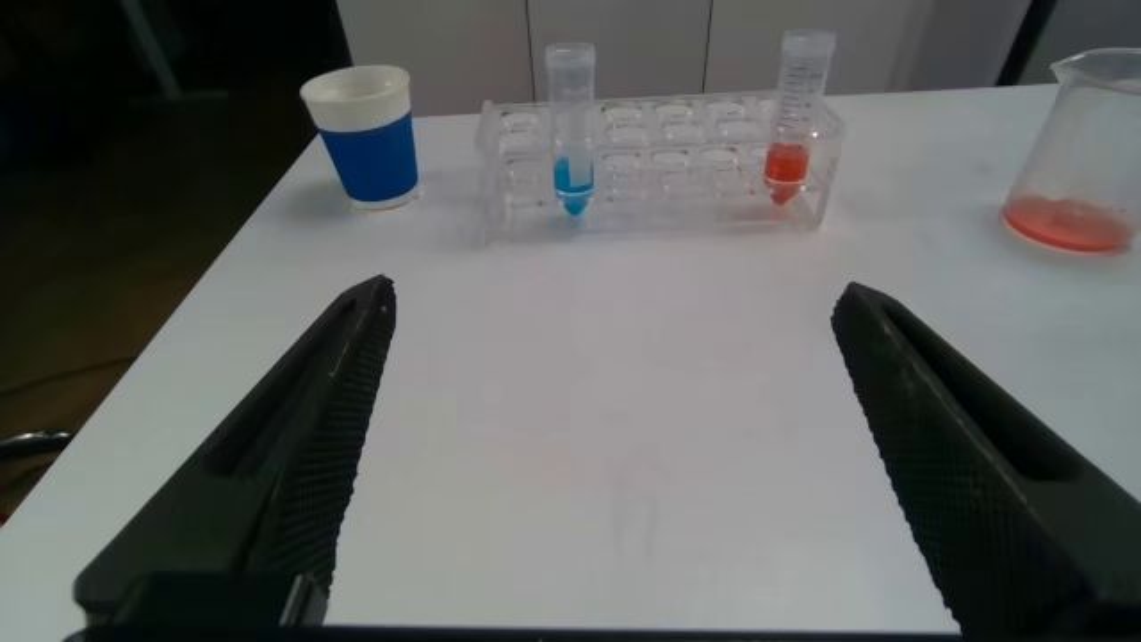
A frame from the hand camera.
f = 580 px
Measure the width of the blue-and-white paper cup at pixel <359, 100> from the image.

About 6.3 centimeters across.

